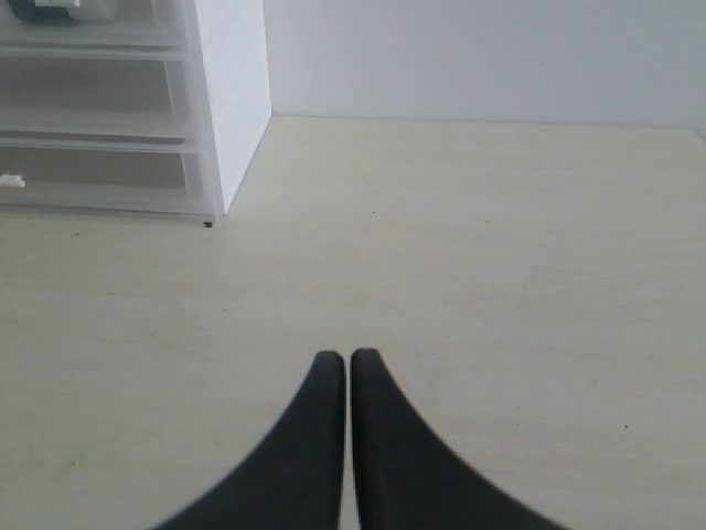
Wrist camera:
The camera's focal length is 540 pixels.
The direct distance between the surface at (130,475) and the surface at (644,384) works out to 30.6 centimetres.
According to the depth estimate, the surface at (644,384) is 34.3 centimetres from the camera.
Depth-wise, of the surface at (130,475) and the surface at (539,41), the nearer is the surface at (130,475).
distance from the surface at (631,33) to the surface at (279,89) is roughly 39.9 centimetres
